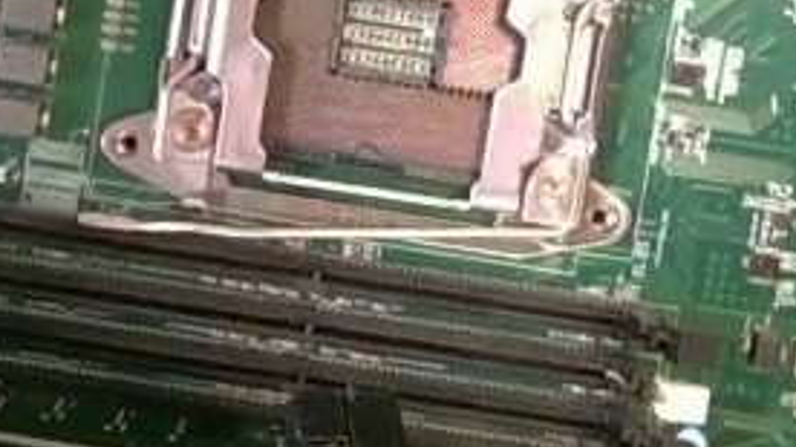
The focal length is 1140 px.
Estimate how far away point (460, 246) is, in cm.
21.7
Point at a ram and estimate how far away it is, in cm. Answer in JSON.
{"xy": [148, 390], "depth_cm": 21.8}
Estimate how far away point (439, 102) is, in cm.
21.7
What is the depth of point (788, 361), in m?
0.218
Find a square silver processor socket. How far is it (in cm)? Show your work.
Position in the image: (382, 36)
Edges: (174, 22), (609, 41)
Size in the image = √((609 - 174)² + (41 - 22)²) = 435 px
Actual size ≈ 8.2 cm
Distance from the camera = focal length · actual size / size in the image = 1140 · 8.2 / 435 = 21.5 cm
